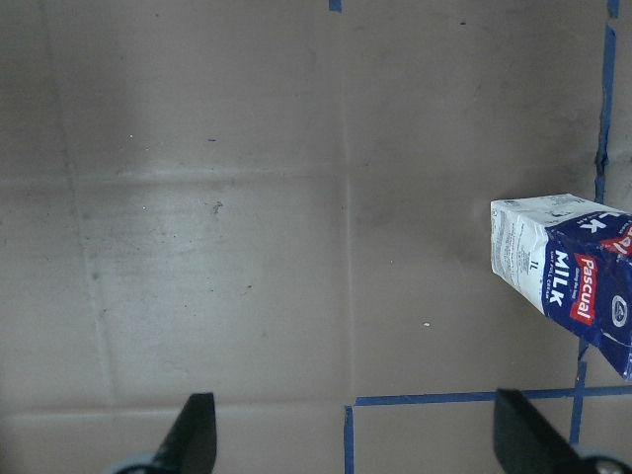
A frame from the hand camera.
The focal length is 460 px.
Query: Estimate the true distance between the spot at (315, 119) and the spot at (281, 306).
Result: About 7.1 inches.
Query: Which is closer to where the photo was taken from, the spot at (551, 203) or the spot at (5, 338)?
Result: The spot at (551, 203).
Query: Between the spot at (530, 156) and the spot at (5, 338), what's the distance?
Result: About 21.3 inches.
